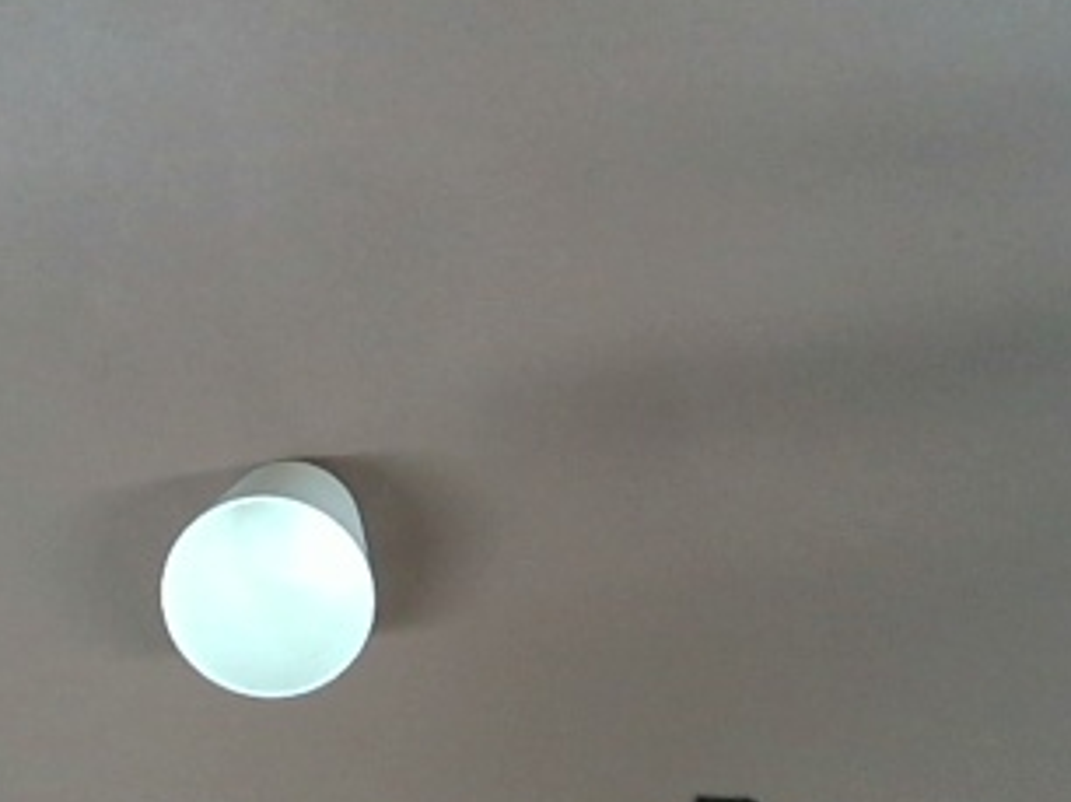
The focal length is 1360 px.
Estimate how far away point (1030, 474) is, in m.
0.55
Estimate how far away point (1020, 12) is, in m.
0.51
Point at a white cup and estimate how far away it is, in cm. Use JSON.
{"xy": [267, 579], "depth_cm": 48.8}
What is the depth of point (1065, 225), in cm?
52.9
